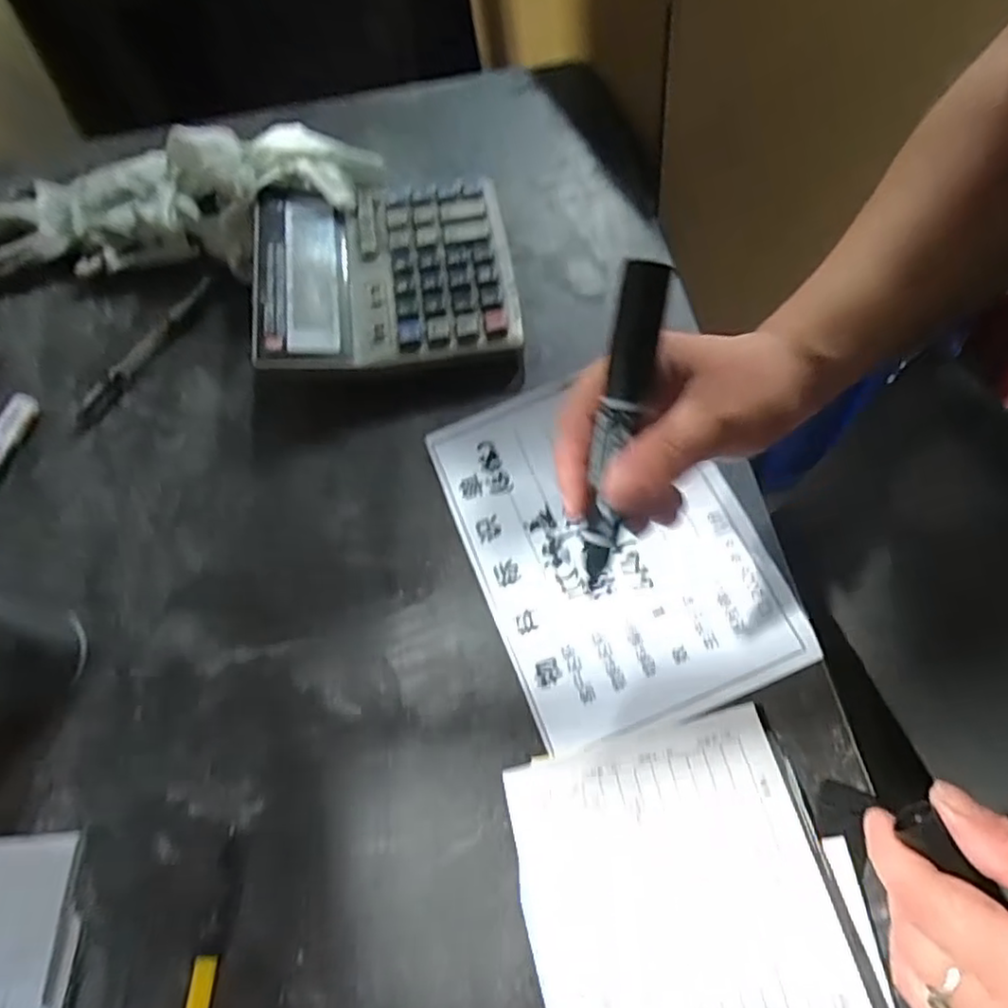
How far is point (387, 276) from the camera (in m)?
0.427
